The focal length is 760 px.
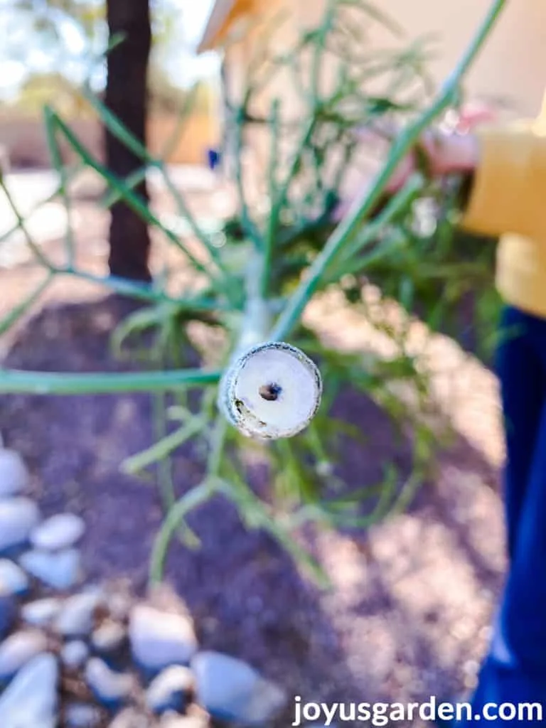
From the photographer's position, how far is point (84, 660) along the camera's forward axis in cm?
63

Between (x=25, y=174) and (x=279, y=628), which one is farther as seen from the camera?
(x=25, y=174)

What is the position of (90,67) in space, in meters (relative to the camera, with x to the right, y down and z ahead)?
(-0.11, -0.17, 0.44)

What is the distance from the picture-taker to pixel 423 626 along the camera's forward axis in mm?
755

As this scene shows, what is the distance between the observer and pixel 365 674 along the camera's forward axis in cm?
69

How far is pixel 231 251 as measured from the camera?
0.66 meters

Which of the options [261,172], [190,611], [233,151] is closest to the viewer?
[233,151]

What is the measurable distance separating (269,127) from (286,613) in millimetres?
455

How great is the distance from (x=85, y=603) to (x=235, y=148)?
420 mm

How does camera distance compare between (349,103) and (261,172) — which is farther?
(261,172)

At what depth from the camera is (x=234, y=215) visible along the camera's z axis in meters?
0.72

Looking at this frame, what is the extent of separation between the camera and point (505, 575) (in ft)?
2.72

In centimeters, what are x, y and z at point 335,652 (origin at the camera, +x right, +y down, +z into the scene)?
(6, 27, 71)

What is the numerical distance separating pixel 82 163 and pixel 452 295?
1.27 ft

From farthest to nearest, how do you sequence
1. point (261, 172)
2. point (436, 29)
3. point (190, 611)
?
point (436, 29) > point (261, 172) > point (190, 611)

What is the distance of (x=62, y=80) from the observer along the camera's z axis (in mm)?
675

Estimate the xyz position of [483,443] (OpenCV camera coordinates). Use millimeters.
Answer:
(299, 114, 1085)

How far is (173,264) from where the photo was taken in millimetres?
1285

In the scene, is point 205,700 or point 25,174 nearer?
point 205,700

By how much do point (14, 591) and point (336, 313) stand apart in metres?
0.72

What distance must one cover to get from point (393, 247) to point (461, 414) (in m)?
0.66

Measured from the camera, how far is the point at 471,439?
42.9 inches

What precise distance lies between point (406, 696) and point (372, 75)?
523mm
